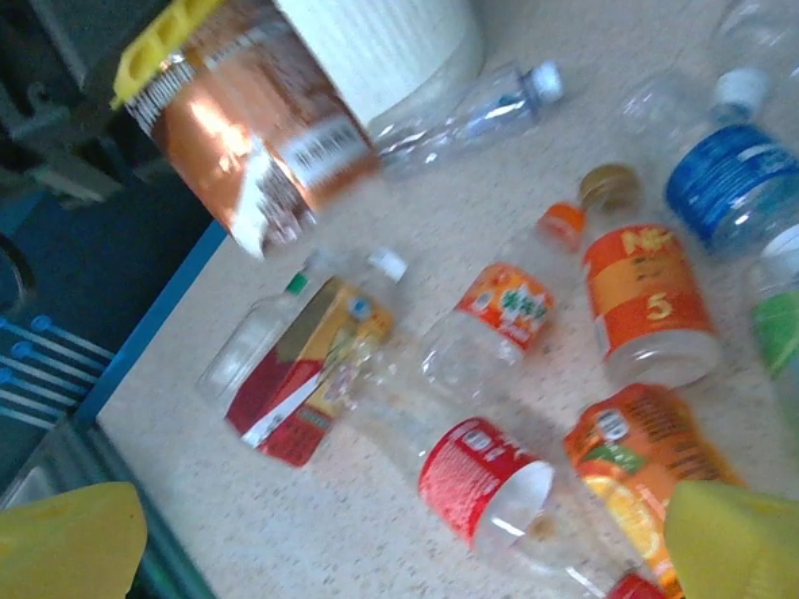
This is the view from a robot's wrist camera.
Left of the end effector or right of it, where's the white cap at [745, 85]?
right

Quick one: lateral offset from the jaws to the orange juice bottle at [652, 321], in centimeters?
right: 12.7

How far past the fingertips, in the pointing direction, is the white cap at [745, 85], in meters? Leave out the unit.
0.296

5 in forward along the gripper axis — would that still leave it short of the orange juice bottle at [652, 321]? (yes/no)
yes

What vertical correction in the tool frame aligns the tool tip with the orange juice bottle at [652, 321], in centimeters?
down: 4.9

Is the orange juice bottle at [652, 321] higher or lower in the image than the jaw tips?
higher

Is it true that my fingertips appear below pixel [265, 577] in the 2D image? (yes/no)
no

